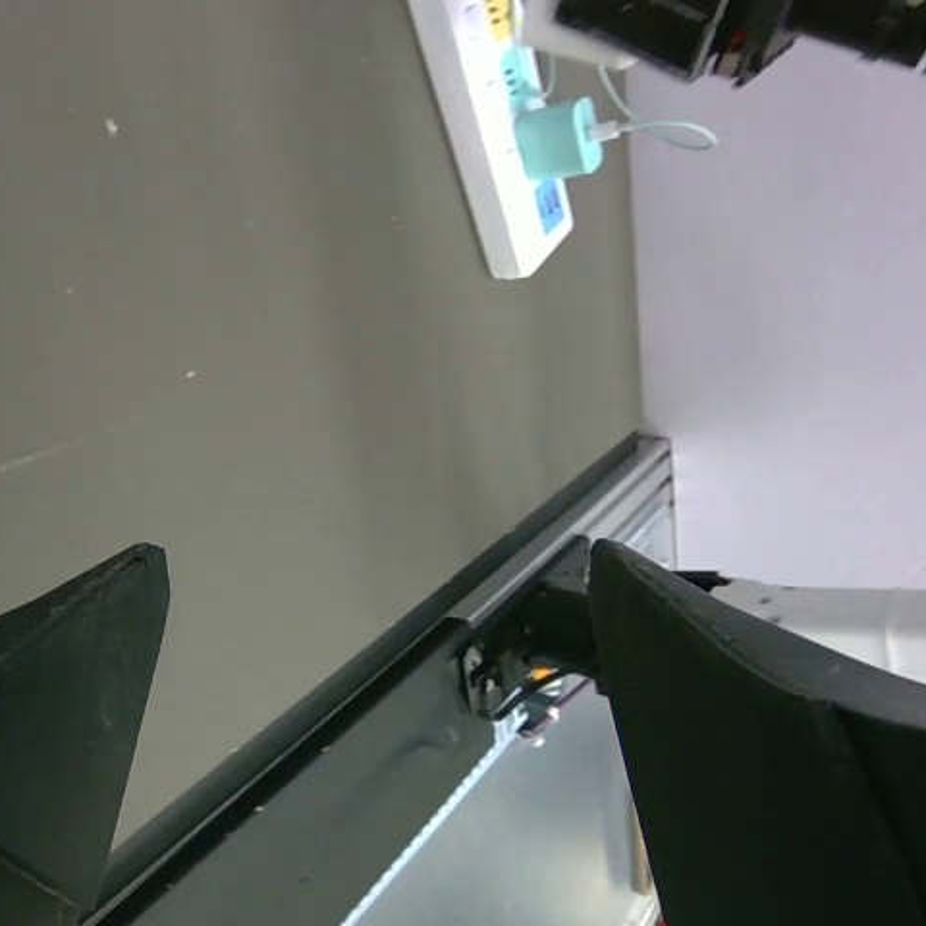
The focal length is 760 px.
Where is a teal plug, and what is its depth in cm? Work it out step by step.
Pixel: (556, 136)
Endpoints: (520, 149), (597, 133)
Size in pixels = sqrt((597 - 520)^2 + (149 - 133)^2) = 79 px
Physical size ≈ 4.7 cm
Depth = focal length * physical size / size in pixels = 760 * 4.7 / 79 = 45.2 cm
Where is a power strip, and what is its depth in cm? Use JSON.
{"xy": [483, 76], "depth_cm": 44.4}
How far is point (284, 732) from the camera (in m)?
0.427
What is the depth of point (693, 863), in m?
0.098
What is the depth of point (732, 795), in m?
0.086
